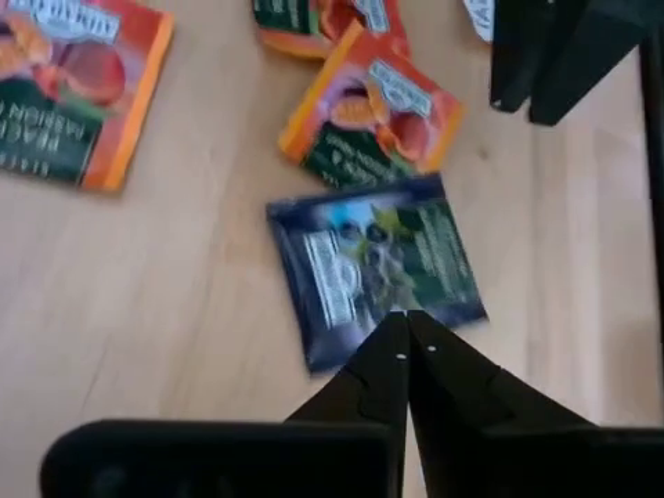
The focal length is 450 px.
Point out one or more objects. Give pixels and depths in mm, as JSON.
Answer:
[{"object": "dark sachet", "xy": [374, 266], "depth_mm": 169}]

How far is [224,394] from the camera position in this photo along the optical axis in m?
0.144

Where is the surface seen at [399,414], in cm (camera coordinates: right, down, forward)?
(0.9, 2.2, 6.0)

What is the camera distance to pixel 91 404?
0.131 metres

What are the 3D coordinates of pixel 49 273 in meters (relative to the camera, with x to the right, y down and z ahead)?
(-0.084, 0.007, 0.136)

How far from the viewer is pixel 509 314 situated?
19.4cm

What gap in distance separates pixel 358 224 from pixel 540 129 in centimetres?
13.2

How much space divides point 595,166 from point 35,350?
26.9 cm

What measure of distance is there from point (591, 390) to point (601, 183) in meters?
0.115

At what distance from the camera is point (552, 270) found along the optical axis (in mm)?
211

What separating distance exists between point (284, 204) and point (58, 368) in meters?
0.087

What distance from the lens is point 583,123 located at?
0.824ft

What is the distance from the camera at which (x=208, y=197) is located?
6.30 inches

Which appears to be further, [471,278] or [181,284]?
[471,278]

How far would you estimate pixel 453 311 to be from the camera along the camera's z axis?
17.5cm

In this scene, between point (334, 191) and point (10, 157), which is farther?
point (334, 191)

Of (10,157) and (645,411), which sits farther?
(645,411)

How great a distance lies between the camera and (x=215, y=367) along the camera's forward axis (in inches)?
5.72
